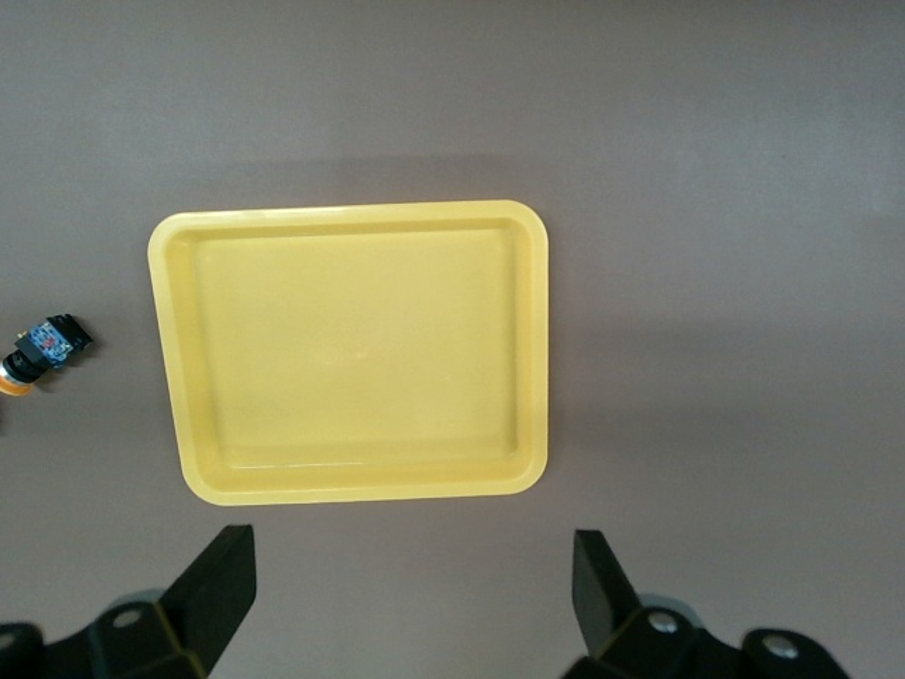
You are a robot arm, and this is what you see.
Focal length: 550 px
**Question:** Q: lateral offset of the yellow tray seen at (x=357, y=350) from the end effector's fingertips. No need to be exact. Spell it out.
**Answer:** left: seventy-seven millimetres

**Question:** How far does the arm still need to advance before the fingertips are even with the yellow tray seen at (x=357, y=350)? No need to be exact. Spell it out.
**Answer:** three hundred forty-five millimetres

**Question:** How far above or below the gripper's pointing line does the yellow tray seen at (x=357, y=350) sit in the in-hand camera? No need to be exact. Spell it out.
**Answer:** up: twelve millimetres

